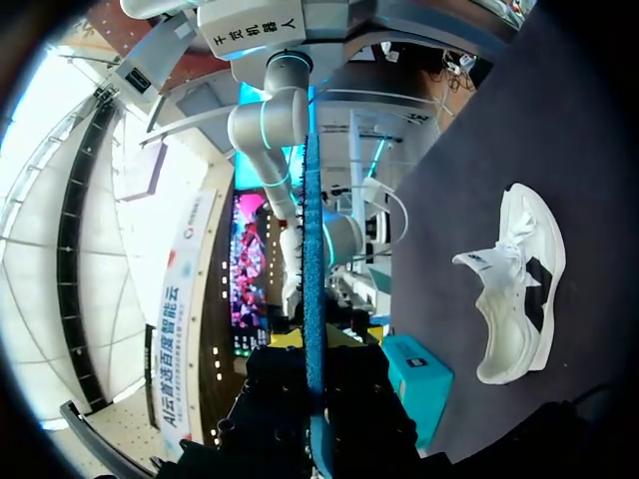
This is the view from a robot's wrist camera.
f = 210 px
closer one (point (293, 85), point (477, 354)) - Point (477, 354).
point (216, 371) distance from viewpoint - 4.8 m.
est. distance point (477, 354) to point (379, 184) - 1.6 m.
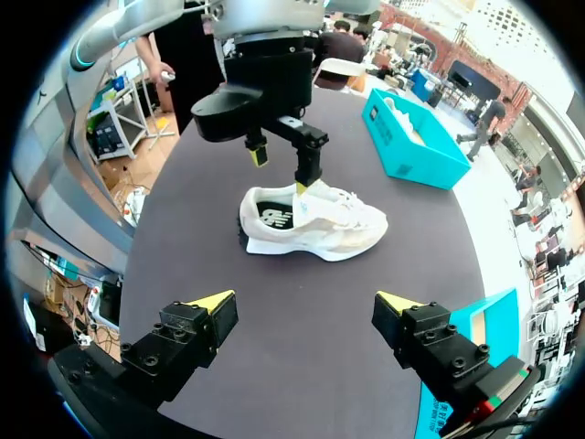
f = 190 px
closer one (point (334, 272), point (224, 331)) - Point (224, 331).
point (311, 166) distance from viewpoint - 0.2 m.
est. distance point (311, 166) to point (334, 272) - 0.2 m.
